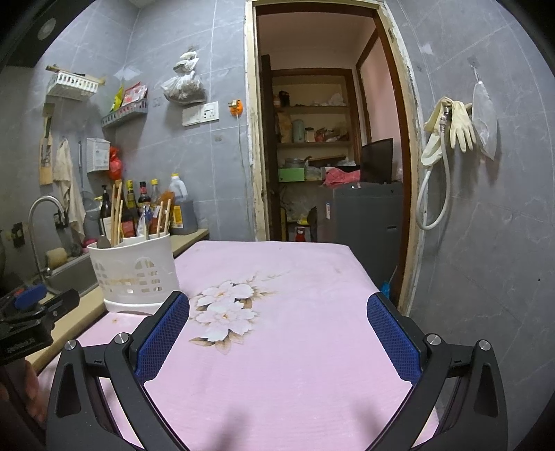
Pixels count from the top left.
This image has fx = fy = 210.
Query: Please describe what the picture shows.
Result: The picture shows a kitchen with grey tiled walls, a pink table with a floral design, a white basket of utensils beside a counter with bottles and a sink, and an open doorway leading to a room with shelves, with black and blue gripper fingers in the foreground.
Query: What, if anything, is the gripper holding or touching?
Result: The gripper does not appear to be holding anything.
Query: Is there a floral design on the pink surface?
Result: Yes, there is a floral design on the pink surface.
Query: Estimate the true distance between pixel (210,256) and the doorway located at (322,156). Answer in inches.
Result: 70.5in
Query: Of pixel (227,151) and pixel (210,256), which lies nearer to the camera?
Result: pixel (210,256)
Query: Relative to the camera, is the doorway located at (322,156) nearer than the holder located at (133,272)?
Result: no
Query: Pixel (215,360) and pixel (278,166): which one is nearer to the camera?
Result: pixel (215,360)
